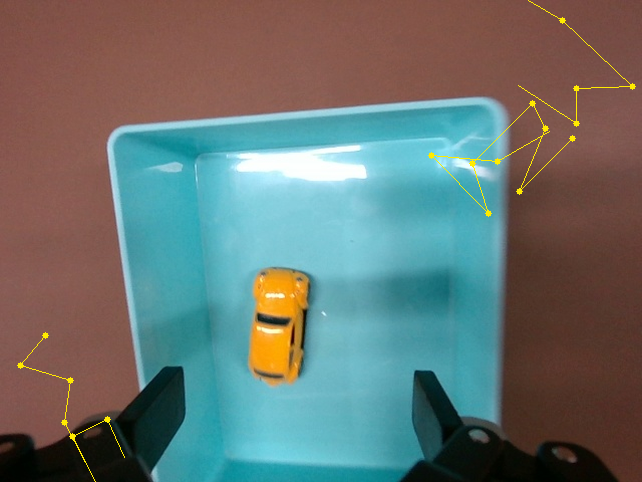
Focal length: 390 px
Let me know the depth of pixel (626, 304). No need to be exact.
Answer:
About 31 centimeters.
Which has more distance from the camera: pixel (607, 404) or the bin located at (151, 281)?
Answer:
Pixel (607, 404).
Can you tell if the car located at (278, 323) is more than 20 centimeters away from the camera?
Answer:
Yes.
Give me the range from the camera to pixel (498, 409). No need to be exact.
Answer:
About 26 centimeters.
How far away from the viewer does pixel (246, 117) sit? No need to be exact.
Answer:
About 23 centimeters.
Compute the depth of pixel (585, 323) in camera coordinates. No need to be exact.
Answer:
About 32 centimeters.
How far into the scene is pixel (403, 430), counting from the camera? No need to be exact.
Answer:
About 36 centimeters.
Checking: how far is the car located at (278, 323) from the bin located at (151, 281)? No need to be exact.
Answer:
About 10 centimeters.
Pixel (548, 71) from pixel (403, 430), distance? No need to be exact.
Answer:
About 32 centimeters.
